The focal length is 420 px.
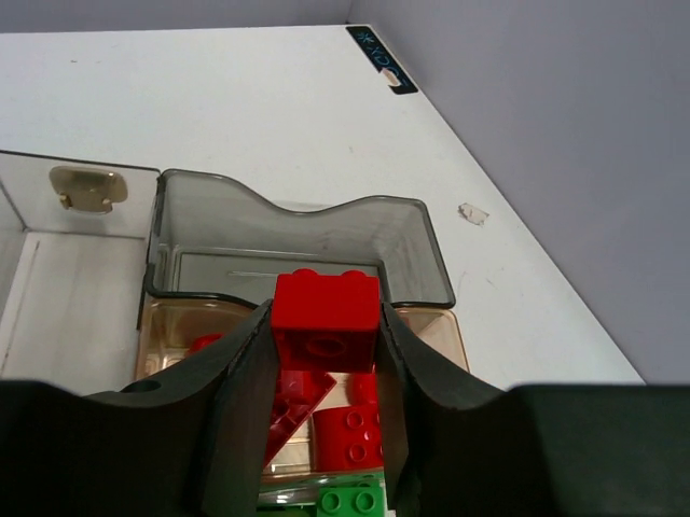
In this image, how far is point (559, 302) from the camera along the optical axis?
0.362 meters

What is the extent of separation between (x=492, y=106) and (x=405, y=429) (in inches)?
15.32

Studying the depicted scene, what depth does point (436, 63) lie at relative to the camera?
0.431 m

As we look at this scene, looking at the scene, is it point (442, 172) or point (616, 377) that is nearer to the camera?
point (616, 377)

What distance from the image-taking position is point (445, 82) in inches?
16.91

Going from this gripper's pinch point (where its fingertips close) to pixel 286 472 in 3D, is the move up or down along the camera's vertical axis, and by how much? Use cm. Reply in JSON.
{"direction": "down", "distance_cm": 9.6}

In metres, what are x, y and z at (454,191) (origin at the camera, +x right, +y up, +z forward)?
(0.101, 0.068, 0.391)

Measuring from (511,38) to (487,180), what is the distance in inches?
4.92

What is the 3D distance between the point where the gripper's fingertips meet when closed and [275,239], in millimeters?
145

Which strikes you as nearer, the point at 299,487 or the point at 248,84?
the point at 299,487

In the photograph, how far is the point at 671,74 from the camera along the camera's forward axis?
27.6cm

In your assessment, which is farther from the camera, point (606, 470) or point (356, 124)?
point (356, 124)

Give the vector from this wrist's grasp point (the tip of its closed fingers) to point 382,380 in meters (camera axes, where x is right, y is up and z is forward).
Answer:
(0.016, -0.014, -0.039)

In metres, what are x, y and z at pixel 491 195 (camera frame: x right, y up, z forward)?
(0.140, 0.067, 0.405)

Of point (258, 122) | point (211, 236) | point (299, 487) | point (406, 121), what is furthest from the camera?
point (406, 121)

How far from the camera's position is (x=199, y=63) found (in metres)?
0.369

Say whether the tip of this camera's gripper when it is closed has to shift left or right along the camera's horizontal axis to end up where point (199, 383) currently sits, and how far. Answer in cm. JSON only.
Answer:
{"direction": "left", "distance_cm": 2.1}

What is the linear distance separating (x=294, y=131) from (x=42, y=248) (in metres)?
0.207

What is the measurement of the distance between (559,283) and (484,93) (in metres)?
0.190

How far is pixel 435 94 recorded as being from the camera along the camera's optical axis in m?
0.445

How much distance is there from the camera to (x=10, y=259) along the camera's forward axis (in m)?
0.235

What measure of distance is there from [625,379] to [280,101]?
37.7cm

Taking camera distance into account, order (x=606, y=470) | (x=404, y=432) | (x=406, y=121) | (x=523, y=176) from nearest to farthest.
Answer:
(x=606, y=470) < (x=404, y=432) < (x=523, y=176) < (x=406, y=121)

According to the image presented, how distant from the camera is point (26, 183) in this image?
0.711 feet

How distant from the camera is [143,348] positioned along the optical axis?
0.586ft

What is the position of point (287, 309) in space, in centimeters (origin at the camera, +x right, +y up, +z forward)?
(-1.8, -1.4, 12.8)

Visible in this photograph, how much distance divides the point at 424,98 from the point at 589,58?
17.1 cm
